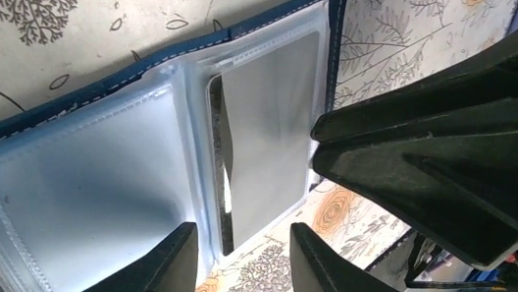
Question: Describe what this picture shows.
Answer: A close-up of black gripper parts over a clear pocketed holder with dark blue edging, with a flat grey piece in one pocket, lying on a surface printed with plants.

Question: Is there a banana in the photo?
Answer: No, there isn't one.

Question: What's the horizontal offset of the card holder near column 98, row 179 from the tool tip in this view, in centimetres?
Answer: Measured sideways from the fingers, the position of the card holder near column 98, row 179 is 4 centimeters left.

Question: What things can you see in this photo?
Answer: A clear plastic holder with dark blue stitched edging, a flat grey card-like piece in one of its pockets, a patterned cloth or surface, and black gripper parts.

